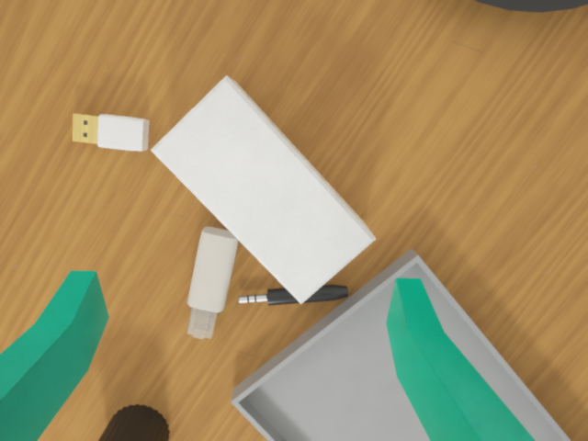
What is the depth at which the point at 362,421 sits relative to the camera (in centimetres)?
24.8

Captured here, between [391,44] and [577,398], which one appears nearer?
[391,44]

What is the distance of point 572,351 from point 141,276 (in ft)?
0.708

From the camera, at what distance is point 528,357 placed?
0.803 feet

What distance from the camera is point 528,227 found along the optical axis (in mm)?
231

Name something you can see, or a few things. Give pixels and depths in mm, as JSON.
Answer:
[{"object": "block", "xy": [264, 189], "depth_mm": 192}, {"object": "plug", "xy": [210, 279], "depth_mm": 220}]

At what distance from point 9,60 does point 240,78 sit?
10.1 cm

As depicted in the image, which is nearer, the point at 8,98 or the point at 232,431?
the point at 8,98

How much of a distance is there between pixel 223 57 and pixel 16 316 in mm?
160

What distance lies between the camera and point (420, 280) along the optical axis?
0.143m

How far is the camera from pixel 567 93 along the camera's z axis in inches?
8.60

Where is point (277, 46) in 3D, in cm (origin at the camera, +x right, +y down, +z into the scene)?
(-0.7, -7.6, 21.3)

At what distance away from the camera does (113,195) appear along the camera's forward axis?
226mm

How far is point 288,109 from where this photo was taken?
0.718 ft

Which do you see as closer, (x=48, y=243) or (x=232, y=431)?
(x=48, y=243)

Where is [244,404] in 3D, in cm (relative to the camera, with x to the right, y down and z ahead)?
(-2.4, 9.0, 24.0)

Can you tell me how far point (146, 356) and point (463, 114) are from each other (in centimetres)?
19.0

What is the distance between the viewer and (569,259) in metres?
0.234
